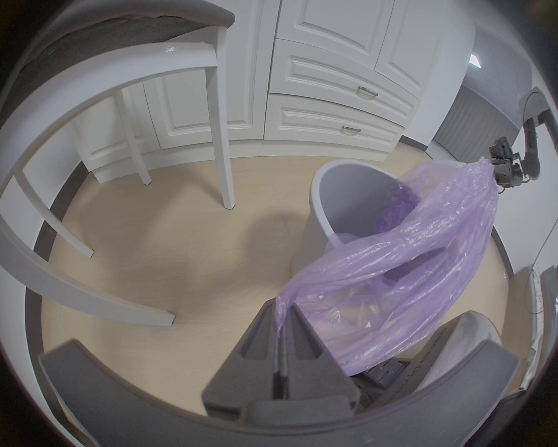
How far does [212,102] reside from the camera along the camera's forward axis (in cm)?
20.2

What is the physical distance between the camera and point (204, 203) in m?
0.43

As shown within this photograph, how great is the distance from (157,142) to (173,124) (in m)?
0.09

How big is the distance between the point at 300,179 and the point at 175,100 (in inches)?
20.45

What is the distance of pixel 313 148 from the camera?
0.64 metres

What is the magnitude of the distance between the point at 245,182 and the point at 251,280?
0.34 meters

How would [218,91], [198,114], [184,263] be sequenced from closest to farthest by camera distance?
[218,91] < [184,263] < [198,114]

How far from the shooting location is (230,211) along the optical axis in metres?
0.43

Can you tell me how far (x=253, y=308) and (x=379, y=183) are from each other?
35.1cm

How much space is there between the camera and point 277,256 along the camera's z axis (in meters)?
0.37

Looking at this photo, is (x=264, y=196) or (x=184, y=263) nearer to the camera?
(x=184, y=263)

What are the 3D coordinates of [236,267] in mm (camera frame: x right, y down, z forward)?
(-98, 101, 337)

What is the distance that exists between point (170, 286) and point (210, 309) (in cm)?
11.2

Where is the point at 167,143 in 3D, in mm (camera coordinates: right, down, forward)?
(-411, -296, 436)

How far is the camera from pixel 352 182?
0.25 meters

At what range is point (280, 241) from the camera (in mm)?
395

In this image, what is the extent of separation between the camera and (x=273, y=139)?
0.56 metres

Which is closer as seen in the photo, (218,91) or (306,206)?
(218,91)

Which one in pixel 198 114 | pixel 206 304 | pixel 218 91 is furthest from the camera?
pixel 198 114

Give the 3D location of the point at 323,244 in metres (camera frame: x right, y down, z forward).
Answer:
(0.043, 0.020, 0.142)

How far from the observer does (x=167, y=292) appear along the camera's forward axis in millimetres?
275

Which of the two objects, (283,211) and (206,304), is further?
(283,211)

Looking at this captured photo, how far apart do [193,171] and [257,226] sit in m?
0.36
